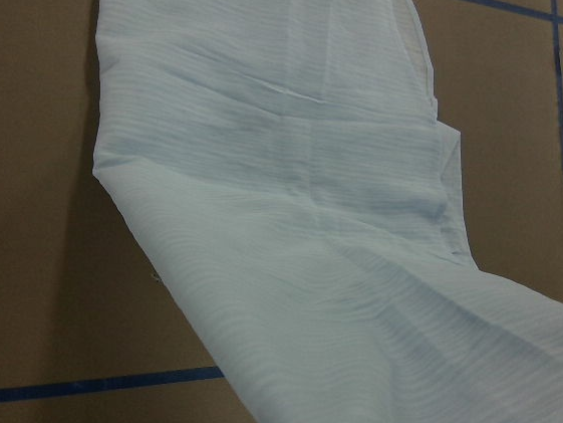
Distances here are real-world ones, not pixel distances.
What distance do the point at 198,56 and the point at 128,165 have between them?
117mm

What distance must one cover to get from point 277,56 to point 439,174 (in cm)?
20.8

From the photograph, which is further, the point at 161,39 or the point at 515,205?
the point at 515,205

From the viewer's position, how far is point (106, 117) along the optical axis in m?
0.377

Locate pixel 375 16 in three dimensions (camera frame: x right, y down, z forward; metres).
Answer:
(0.098, -0.202, 0.491)

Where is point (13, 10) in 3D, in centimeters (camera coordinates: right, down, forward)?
(-21.1, -15.8, 36.8)

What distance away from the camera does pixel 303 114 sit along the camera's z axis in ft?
1.447

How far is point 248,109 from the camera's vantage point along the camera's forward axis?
0.422 m

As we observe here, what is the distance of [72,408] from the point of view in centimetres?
35.0

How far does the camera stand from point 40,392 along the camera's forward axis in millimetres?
344

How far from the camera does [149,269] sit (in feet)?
1.262

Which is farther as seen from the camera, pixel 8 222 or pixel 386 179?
pixel 386 179

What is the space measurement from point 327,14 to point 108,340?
14.34 inches

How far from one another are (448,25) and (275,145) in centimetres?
26.7

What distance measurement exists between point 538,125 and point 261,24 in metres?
0.363

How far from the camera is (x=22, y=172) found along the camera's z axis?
35.9 cm

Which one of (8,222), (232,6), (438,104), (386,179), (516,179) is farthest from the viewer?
(516,179)

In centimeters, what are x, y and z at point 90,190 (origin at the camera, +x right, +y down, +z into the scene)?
(-15.3, -1.7, 37.5)

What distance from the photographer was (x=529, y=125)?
0.567 metres

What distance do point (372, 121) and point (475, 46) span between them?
0.604 ft

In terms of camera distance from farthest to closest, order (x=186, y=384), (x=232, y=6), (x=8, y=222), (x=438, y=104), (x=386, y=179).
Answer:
(x=438, y=104), (x=386, y=179), (x=232, y=6), (x=186, y=384), (x=8, y=222)

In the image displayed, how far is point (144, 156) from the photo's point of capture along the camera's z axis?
1.253ft

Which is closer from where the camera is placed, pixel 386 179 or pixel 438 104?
pixel 386 179
